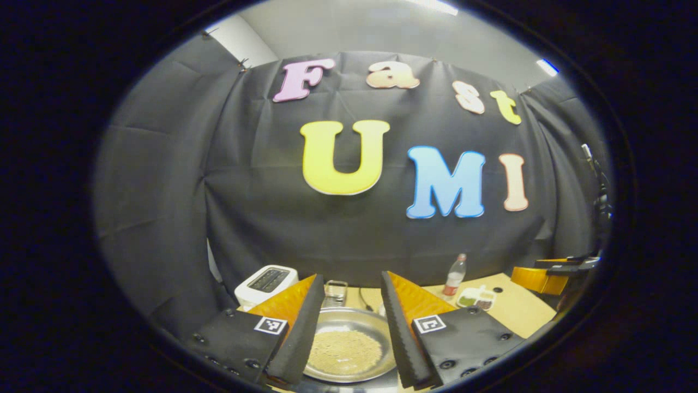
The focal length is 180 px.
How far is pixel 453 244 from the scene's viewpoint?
2.030ft

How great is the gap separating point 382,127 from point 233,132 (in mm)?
736

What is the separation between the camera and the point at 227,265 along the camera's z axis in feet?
2.40

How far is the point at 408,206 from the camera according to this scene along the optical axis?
64.5 cm

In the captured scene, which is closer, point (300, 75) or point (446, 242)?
point (446, 242)

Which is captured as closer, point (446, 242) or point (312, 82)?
point (446, 242)

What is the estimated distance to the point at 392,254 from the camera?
0.66m

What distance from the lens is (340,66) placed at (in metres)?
0.72

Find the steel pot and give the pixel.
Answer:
[343,349]

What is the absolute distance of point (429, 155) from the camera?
0.63 metres

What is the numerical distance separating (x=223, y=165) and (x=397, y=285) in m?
0.91

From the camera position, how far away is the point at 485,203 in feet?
1.95

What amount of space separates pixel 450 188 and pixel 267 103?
0.99 metres

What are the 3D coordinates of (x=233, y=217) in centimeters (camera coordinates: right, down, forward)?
(-55.0, 10.6, 70.1)

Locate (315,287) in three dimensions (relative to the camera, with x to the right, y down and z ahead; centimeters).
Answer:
(-2.6, 8.1, 12.0)

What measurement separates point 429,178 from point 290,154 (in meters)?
0.58

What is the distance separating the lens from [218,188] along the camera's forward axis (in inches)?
27.37
